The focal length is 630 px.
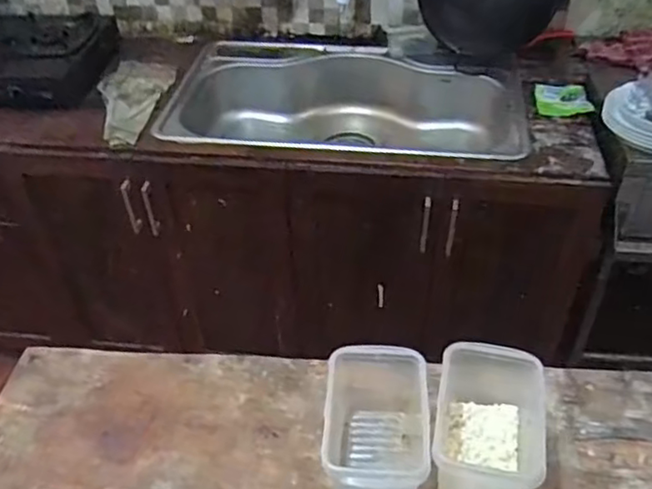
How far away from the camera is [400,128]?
69.73 inches

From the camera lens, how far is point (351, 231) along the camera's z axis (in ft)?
4.761

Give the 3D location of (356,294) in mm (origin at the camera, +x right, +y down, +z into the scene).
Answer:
(74, 121, 1544)

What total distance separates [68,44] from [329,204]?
0.814m

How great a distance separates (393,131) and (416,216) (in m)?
0.502

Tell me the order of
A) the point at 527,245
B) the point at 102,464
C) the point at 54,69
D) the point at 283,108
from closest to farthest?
the point at 102,464 → the point at 527,245 → the point at 54,69 → the point at 283,108

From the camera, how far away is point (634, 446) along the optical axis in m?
0.704

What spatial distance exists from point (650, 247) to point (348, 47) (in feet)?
3.031

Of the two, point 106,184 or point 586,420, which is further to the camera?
point 106,184

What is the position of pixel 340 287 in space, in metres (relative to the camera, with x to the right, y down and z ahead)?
(0.036, 0.105, 1.548)

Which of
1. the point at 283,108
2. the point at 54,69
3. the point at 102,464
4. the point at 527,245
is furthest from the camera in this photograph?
the point at 283,108

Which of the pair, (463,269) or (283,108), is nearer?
(463,269)

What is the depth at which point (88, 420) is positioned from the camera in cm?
75.5

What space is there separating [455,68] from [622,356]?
848 millimetres

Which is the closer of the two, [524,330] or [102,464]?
[102,464]

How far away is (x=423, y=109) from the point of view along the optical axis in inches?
68.15

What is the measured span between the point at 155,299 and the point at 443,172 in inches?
33.46

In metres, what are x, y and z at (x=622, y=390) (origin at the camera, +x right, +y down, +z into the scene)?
(0.356, 0.175, 0.760)

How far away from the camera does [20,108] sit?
159.9cm

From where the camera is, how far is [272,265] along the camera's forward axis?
5.127 ft

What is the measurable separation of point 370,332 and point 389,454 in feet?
2.847

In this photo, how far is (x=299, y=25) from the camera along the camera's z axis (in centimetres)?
172.3

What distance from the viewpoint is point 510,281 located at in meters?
1.431
